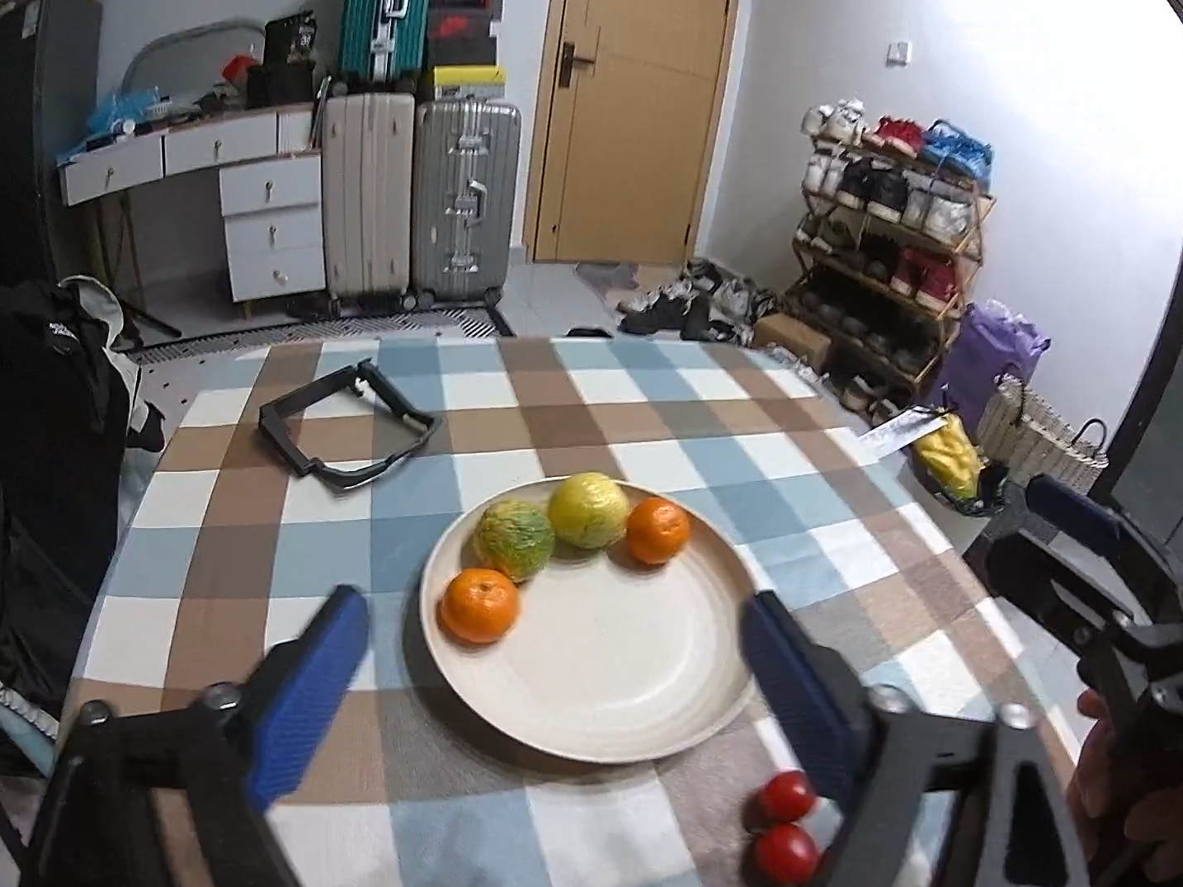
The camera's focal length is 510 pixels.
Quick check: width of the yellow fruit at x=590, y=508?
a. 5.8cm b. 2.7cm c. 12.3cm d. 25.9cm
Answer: a.
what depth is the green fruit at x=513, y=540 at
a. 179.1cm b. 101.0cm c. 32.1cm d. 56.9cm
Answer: c.
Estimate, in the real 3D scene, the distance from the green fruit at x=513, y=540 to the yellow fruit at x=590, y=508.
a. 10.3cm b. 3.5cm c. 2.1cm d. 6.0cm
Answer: d.
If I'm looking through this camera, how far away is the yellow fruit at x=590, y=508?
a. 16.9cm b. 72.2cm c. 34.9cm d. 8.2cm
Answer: c.
